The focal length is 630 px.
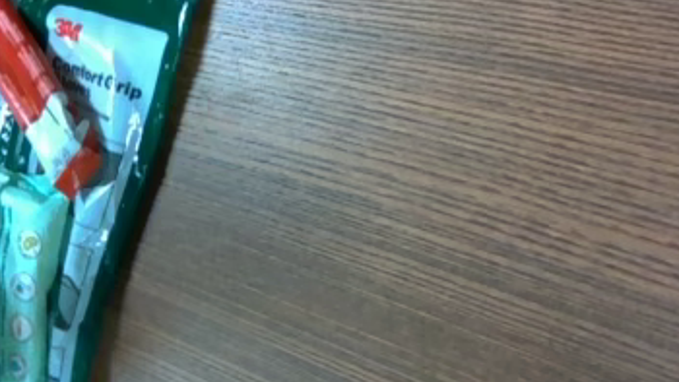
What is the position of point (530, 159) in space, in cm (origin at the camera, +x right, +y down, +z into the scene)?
(5.9, -1.0, 21.2)

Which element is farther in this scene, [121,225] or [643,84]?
[121,225]

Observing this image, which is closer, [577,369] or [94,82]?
[577,369]

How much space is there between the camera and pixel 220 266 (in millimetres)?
250

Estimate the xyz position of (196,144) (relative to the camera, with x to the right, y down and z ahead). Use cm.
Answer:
(-5.8, -1.9, 25.0)

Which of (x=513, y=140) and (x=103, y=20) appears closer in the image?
(x=513, y=140)

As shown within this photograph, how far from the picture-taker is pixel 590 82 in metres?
0.205

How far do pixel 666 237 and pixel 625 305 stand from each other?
0.076 ft

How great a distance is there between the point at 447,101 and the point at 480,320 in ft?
0.242

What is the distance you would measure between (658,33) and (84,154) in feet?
0.651

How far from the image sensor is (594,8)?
0.204 m

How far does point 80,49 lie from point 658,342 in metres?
0.230

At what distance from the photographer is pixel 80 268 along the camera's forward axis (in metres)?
0.253

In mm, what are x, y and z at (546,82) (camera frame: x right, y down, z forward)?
(63, -34, 209)

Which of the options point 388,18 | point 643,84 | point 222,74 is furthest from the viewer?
point 222,74

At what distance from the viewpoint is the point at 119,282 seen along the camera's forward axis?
26.7 centimetres

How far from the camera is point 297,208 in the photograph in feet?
0.780

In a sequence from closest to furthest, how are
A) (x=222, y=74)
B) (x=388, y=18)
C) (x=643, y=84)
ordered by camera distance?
1. (x=643, y=84)
2. (x=388, y=18)
3. (x=222, y=74)

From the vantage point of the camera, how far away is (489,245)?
0.710ft

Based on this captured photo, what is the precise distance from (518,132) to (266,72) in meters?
0.092

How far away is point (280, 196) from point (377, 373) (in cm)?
7.3

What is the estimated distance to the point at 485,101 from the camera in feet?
0.705

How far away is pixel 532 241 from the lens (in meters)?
0.212
